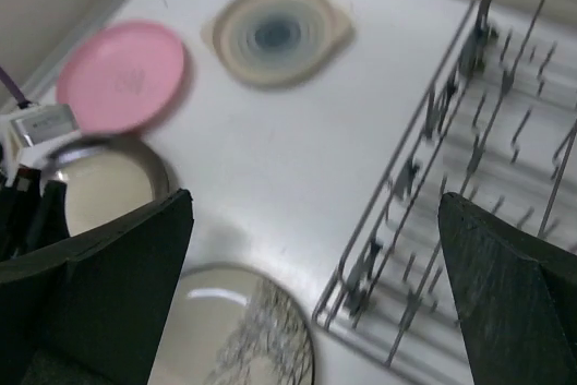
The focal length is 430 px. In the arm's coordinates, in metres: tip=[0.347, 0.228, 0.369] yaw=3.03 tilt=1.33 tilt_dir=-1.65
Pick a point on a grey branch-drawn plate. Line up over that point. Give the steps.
Grey branch-drawn plate: pixel (237, 348)
Where the gripper would land: (376, 308)
Error right in the image ≈ -0.152 m
Error up in the image ≈ -0.040 m
Image right, in the arm's axes = (cos(yaw), sin(yaw)) = (cos(3.03), sin(3.03)) = (-0.994, 0.111)
Image up, in the arm's axes = (-sin(yaw), cos(yaw)) = (-0.111, -0.994)
Move = error right * image right + error up * image up = -0.152 * (-0.994, 0.111) + (-0.040) * (-0.111, -0.994) = (0.156, 0.023) m
Goal = tip + move = (0.347, 0.228) + (0.156, 0.023) = (0.503, 0.251) m
Length of the move = sqrt(0.156^2 + 0.023^2) = 0.158 m
Lined up before the move (within 0.02 m)? 0.158 >= 0.02, so no
